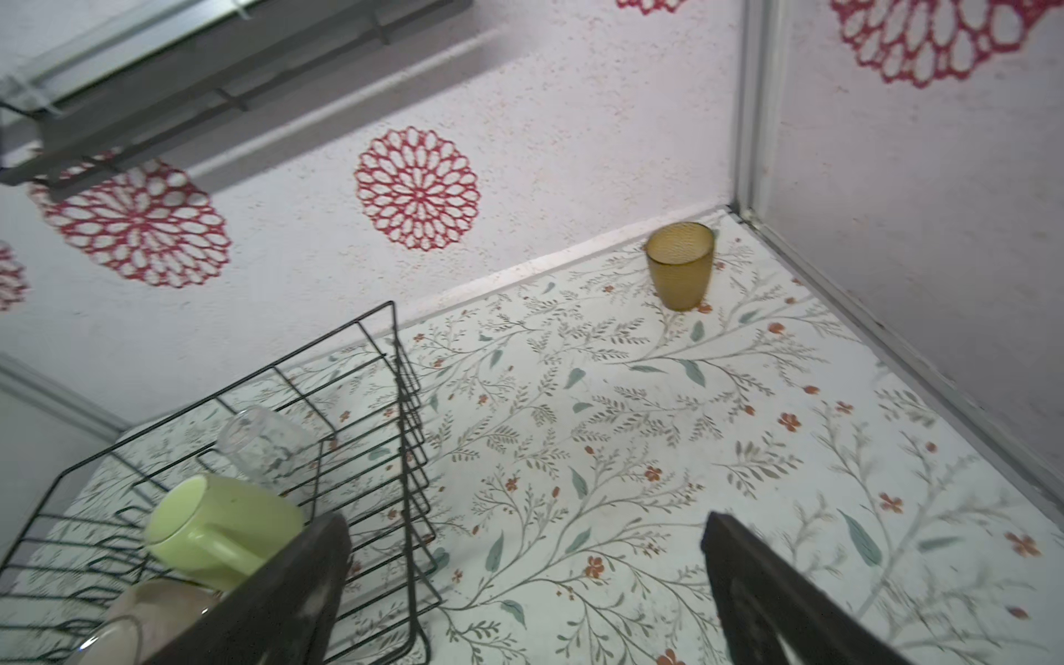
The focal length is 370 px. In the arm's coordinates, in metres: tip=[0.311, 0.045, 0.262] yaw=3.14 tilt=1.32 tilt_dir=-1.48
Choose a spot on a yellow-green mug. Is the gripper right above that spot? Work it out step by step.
Yellow-green mug: at (219, 525)
Where the gripper would land: below the image
Gap right in the image ~ -0.324 m
Gap up in the image ~ 0.091 m
Image right, in the arm's axes = (cos(yaw), sin(yaw)) = (cos(3.14), sin(3.14)) = (-1.000, 0.002)
Image up, in the arm's axes = (-sin(yaw), cos(yaw)) = (-0.002, -1.000)
Move = gap right * image right + gap up * image up = -0.324 * (-1.000, 0.002) + 0.091 * (-0.002, -1.000) = (0.324, -0.092) m
New position = tip + move = (0.311, 0.045) + (0.324, -0.092) = (0.635, -0.047) m
Length of the move = sqrt(0.324**2 + (-0.092)**2) = 0.337 m
Lined up (within 0.02 m)? 0.337 >= 0.02, so no
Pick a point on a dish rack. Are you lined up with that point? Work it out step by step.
Dish rack: at (349, 467)
Where the gripper would land: below the image
Gap right in the image ~ -0.320 m
Gap up in the image ~ 0.194 m
Image right, in the arm's axes = (cos(yaw), sin(yaw)) = (cos(3.14), sin(3.14)) = (-1.000, 0.002)
Image up, in the arm's axes = (-sin(yaw), cos(yaw)) = (-0.002, -1.000)
Move = gap right * image right + gap up * image up = -0.320 * (-1.000, 0.002) + 0.194 * (-0.002, -1.000) = (0.320, -0.195) m
New position = tip + move = (0.311, 0.045) + (0.320, -0.195) = (0.631, -0.150) m
Length of the move = sqrt(0.320**2 + (-0.195)**2) = 0.375 m
Lined up (within 0.02 m)? 0.375 >= 0.02, so no
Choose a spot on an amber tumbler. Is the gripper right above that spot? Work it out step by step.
Amber tumbler: at (681, 243)
Where the gripper would land: below the image
Gap right in the image ~ 0.130 m
Gap up in the image ~ 0.343 m
Image right, in the arm's axes = (cos(yaw), sin(yaw)) = (cos(3.14), sin(3.14)) = (-1.000, 0.002)
Image up, in the arm's axes = (-sin(yaw), cos(yaw)) = (-0.002, -1.000)
Move = gap right * image right + gap up * image up = 0.130 * (-1.000, 0.002) + 0.343 * (-0.002, -1.000) = (-0.131, -0.343) m
New position = tip + move = (0.311, 0.045) + (-0.131, -0.343) = (0.180, -0.298) m
Length of the move = sqrt((-0.131)**2 + (-0.343)**2) = 0.367 m
Lined up (within 0.02 m)? 0.367 >= 0.02, so no
